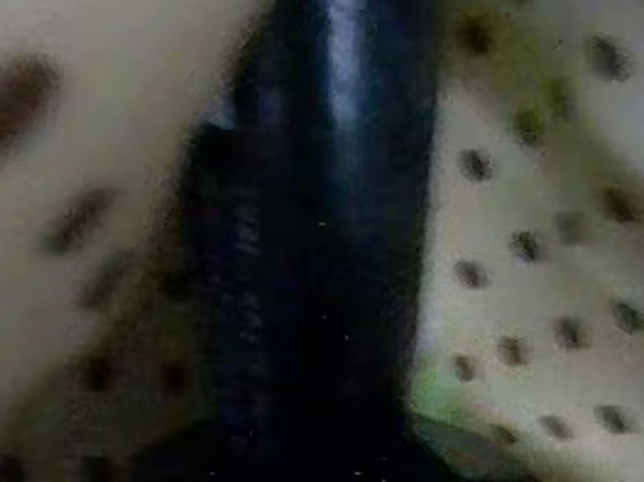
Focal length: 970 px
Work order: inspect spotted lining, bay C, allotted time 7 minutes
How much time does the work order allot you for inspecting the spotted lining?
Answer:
7 minutes
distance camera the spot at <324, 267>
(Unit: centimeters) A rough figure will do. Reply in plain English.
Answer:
Close to 7 cm.
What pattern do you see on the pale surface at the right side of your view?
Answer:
Scattered dark spots
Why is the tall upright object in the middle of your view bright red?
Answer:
It isn't bright red; it looks black or very dark blue.
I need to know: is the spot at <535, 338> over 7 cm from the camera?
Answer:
Yes
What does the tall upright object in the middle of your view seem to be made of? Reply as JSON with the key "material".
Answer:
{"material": "smooth plastic or metal"}
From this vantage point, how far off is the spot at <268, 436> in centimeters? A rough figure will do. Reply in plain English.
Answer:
Roughly 8 cm.
